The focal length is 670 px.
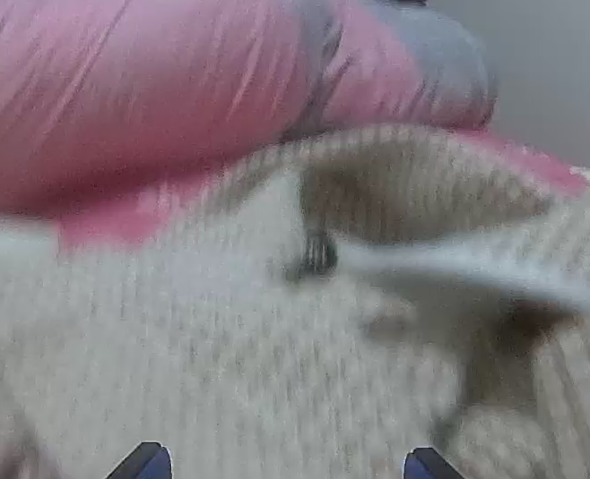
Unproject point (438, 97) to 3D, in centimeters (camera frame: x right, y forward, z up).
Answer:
(23.3, 107.7, 23.6)

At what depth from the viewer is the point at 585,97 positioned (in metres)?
1.641

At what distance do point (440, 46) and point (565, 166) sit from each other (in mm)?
312

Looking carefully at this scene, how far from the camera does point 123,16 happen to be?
2.232ft

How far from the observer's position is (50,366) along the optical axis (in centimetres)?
30.8

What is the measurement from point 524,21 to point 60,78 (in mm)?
1511

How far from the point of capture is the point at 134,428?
10.94 inches

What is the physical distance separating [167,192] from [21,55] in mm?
225

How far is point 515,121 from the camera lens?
186.7 centimetres

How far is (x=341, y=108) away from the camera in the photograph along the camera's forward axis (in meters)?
0.976

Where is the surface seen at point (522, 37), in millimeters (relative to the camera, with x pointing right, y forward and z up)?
(639, 1785, 583)

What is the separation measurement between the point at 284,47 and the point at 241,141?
13.1cm

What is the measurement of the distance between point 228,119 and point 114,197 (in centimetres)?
17.1

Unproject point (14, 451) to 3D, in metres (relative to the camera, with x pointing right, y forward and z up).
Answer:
(-0.130, 0.283, -0.096)

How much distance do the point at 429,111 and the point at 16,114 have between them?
0.681 m

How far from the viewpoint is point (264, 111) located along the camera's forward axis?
0.836 metres

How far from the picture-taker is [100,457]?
266 mm

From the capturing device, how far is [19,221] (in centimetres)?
64.7
